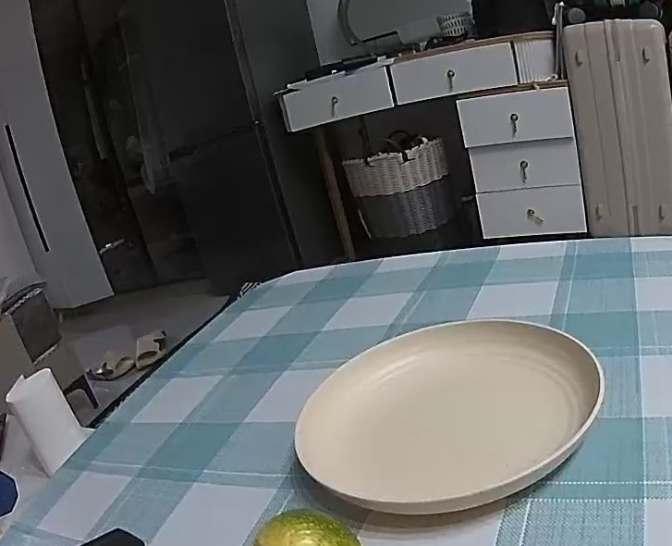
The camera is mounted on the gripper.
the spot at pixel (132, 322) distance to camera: 2.88 m.
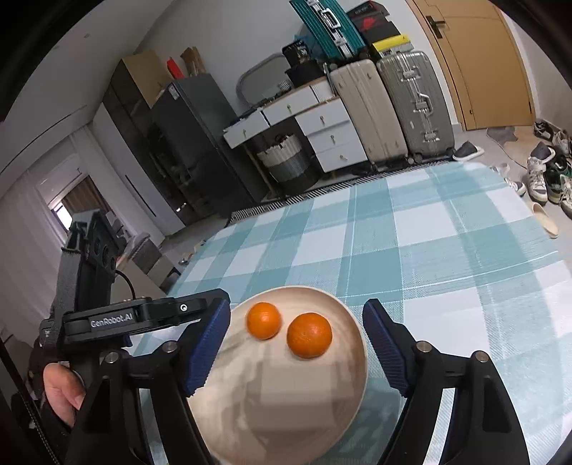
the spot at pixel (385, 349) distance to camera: 0.08 m.
